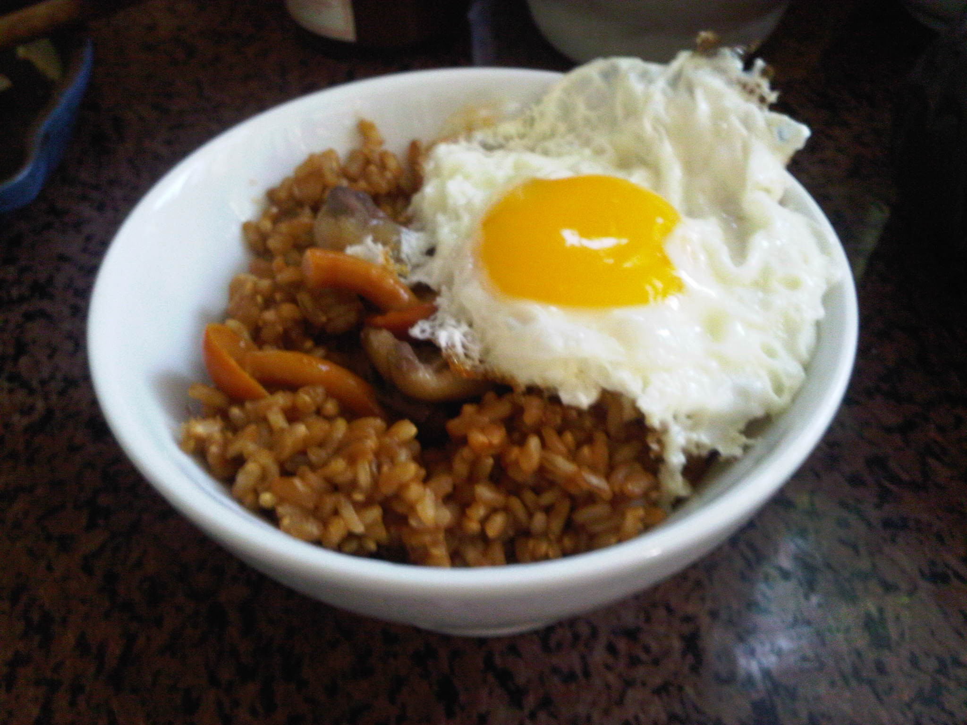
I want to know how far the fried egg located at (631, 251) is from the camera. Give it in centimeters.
about 20.7 centimeters
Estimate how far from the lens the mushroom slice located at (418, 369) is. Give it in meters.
about 0.205 meters
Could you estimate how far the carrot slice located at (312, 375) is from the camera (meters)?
about 0.210 meters
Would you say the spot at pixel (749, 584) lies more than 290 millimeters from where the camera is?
no
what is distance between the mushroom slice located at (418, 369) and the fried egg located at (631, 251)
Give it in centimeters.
about 5.3 centimeters
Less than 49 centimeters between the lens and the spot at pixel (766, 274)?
yes
